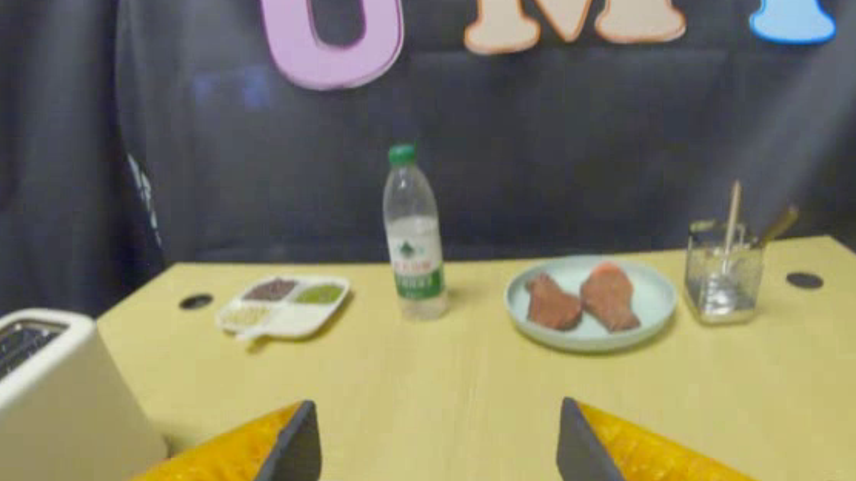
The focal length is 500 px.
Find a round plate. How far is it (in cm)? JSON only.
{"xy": [588, 339], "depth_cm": 51.5}
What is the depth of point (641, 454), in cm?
10.7
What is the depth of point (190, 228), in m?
0.945
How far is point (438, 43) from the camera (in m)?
0.806
